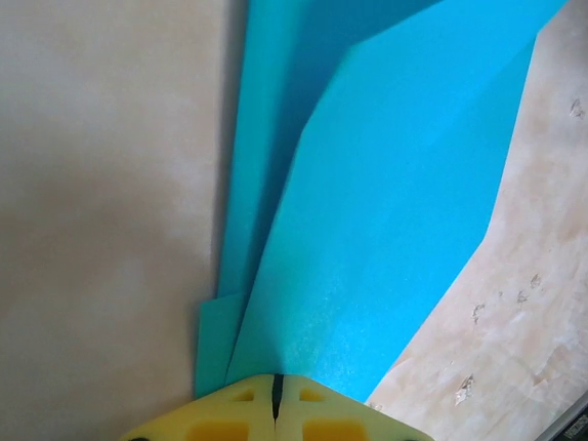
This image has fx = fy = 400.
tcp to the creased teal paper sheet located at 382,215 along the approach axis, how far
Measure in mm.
~20 mm
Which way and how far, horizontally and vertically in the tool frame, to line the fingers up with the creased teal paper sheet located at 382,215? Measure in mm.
Right: 25 mm, up: 37 mm
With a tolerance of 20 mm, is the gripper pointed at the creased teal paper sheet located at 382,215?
No
